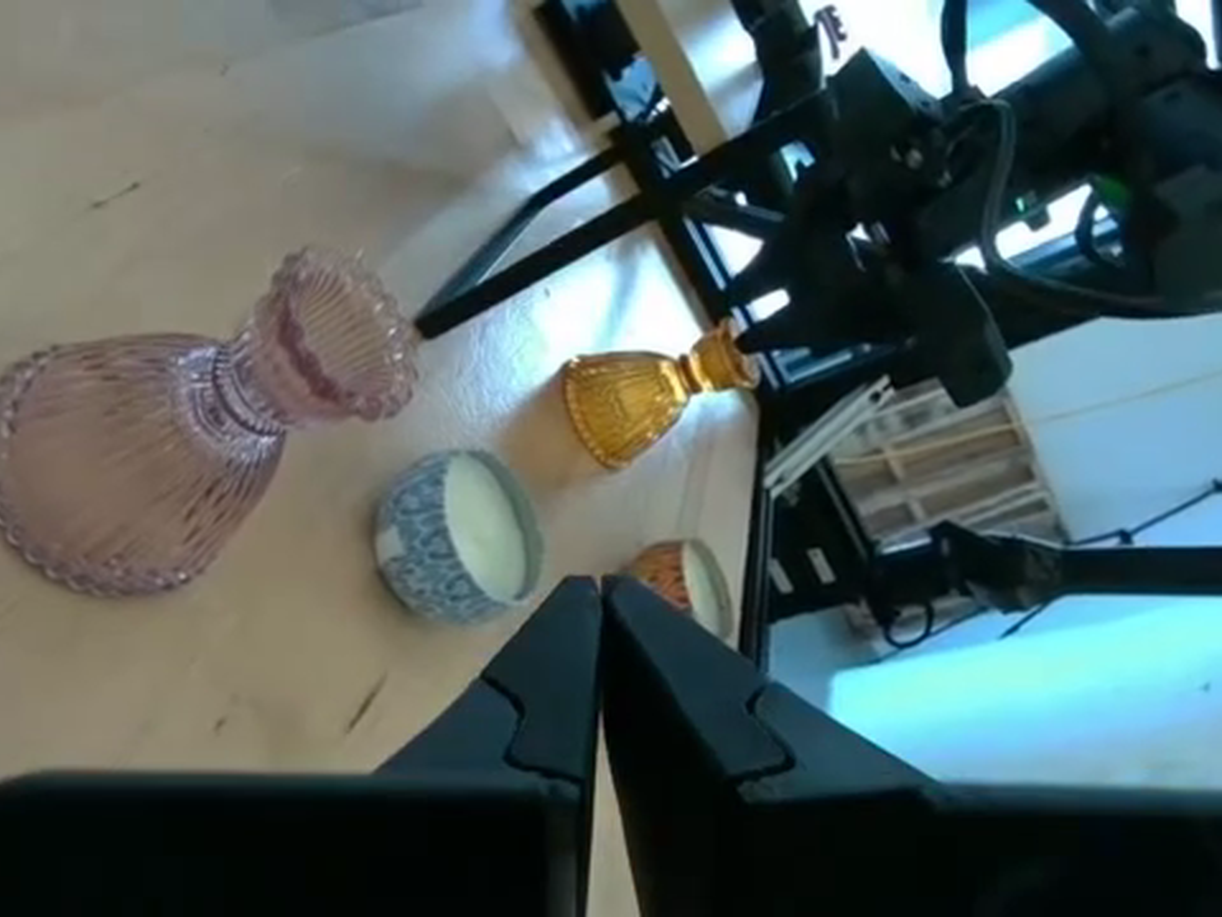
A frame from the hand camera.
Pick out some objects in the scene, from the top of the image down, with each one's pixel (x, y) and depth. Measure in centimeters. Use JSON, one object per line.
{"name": "amber glass vase", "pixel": [619, 403], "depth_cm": 44.4}
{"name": "wooden pallet", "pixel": [922, 462], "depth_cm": 287.7}

